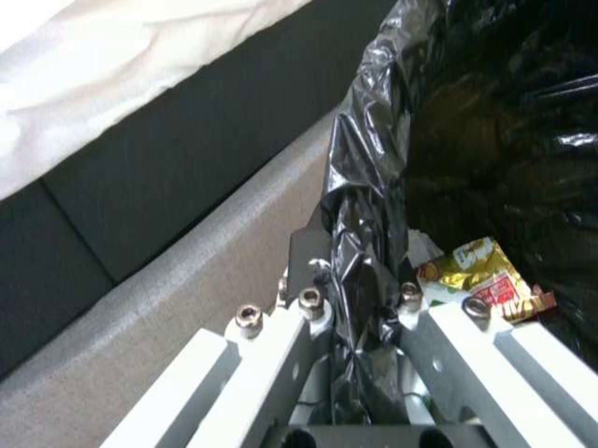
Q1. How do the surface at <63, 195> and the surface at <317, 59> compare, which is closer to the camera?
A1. the surface at <63, 195>

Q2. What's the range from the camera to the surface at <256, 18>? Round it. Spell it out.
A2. thirty-three centimetres

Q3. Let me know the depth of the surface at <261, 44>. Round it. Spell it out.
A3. thirty-six centimetres

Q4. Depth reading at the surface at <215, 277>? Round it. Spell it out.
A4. forty-one centimetres

